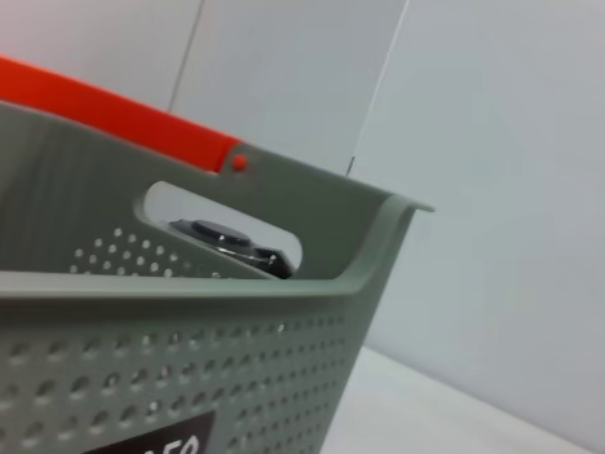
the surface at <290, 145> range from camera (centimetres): 82
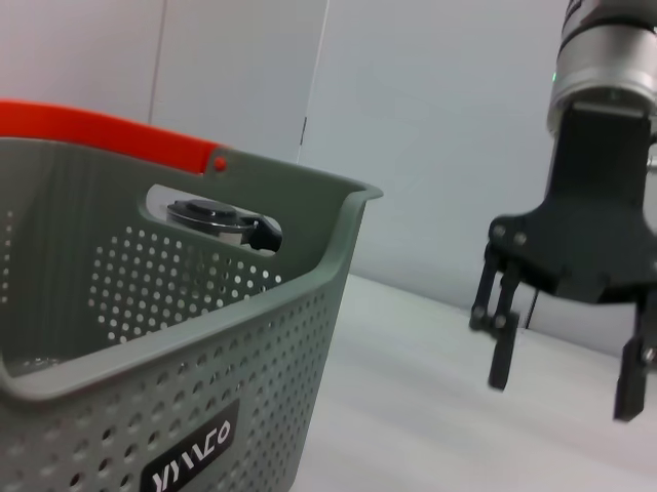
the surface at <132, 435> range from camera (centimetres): 19
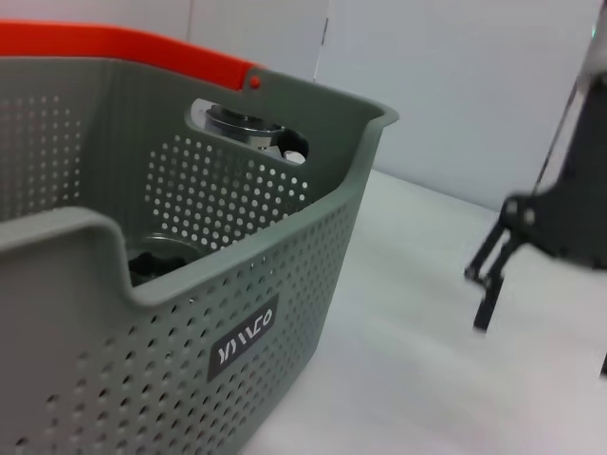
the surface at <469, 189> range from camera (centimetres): 89
